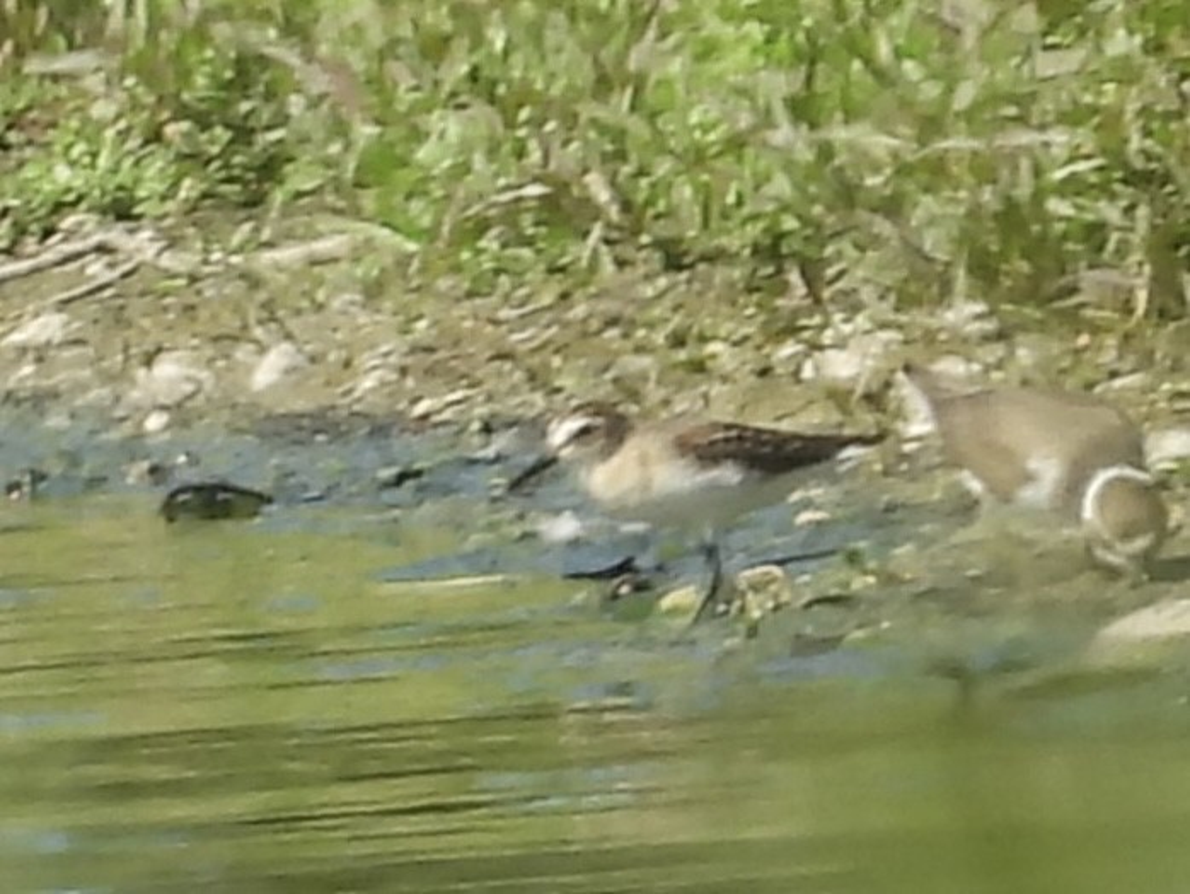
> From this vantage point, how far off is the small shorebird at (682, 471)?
159 cm
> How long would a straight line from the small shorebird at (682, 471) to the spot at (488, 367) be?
12 cm
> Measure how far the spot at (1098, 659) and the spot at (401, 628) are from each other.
26 cm
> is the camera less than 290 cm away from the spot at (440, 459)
Yes
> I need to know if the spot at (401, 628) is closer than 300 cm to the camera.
Yes
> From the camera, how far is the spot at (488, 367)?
166 cm
